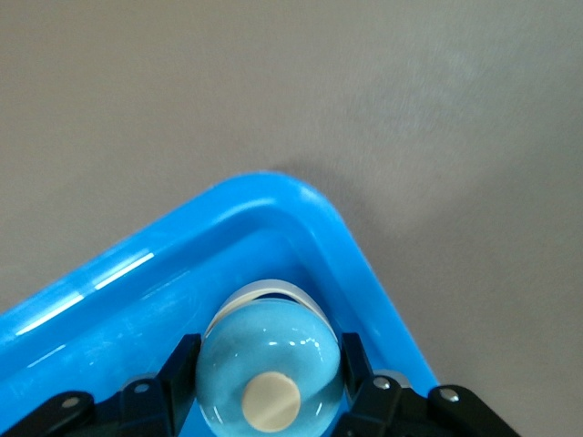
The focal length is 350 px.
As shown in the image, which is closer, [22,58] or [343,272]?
[343,272]

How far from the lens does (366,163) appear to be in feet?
0.562

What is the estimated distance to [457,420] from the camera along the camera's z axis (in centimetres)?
9.3

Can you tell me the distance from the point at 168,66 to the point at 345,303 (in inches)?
5.60

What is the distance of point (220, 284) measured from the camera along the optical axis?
17.2 centimetres

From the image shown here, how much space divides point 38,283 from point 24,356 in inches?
1.39

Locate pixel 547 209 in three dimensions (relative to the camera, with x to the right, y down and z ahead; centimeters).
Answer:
(12.2, -0.5, 16.9)

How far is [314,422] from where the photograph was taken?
123mm

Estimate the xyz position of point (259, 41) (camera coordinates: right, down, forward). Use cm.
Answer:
(-1.7, -8.8, 17.3)

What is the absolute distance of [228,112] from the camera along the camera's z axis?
17.3 cm

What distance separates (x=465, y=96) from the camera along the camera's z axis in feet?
0.556

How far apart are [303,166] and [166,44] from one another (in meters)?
0.092

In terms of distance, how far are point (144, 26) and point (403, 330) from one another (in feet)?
0.612

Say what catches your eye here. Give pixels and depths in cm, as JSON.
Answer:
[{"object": "light blue bell", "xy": [268, 364], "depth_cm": 12.2}]

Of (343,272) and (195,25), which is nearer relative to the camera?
(343,272)

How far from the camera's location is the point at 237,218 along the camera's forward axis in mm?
145

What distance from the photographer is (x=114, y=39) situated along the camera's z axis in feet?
0.573

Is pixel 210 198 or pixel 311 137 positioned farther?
pixel 311 137
